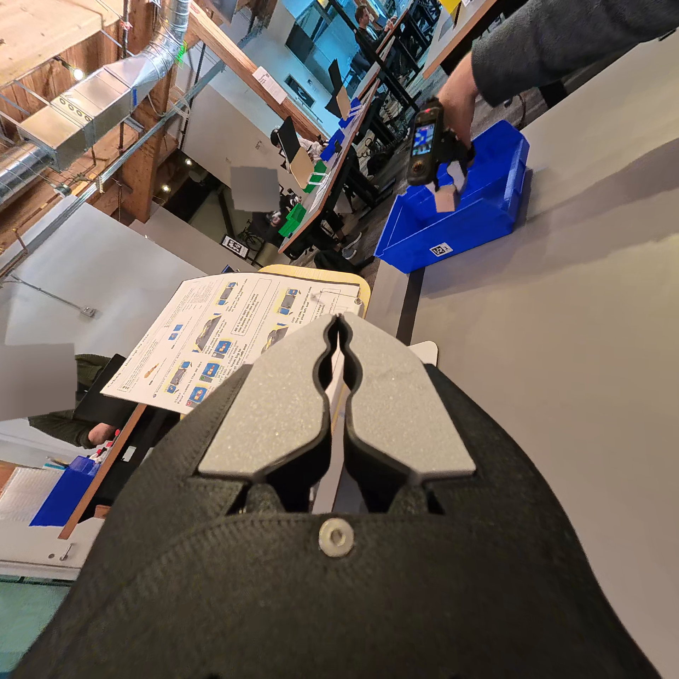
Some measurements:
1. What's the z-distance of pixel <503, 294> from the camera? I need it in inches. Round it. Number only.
19
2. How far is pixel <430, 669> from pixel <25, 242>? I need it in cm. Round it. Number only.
510
